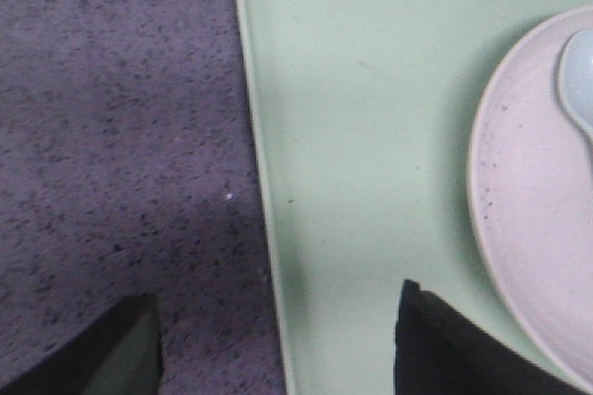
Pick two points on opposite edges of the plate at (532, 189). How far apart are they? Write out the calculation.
Physical span ≈ 16.1 cm
Edges: (552, 18), (552, 359)
Apparent span = 359 − 18 = 341 px
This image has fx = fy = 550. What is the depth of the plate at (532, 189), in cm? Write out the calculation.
Distance = focal length × physical span ÷ apparent span = 550 × 16.1 ÷ 341 = 26.0 cm
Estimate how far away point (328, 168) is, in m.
0.254
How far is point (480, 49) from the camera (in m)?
0.282
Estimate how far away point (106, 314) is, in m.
0.104
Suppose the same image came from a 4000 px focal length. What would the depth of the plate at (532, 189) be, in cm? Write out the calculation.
Distance = focal length × physical span ÷ apparent span = 4000 × 16.1 ÷ 341 = 188.9 cm
